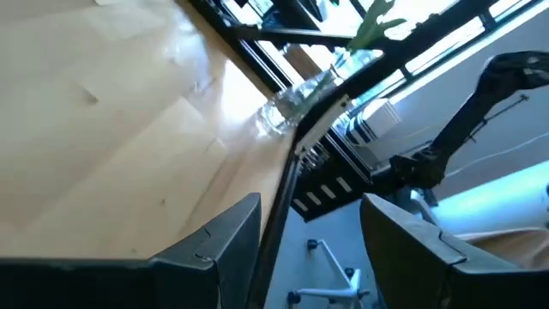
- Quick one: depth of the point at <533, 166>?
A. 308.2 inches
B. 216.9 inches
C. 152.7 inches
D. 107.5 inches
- D. 107.5 inches
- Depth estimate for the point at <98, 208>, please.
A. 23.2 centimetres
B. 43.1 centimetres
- A. 23.2 centimetres
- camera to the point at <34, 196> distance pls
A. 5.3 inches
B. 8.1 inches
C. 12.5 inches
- B. 8.1 inches
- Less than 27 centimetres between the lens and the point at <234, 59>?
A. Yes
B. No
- B. No
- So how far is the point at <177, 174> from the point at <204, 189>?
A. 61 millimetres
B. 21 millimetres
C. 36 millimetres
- C. 36 millimetres
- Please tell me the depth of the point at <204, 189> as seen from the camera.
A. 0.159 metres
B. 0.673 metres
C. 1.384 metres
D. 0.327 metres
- D. 0.327 metres
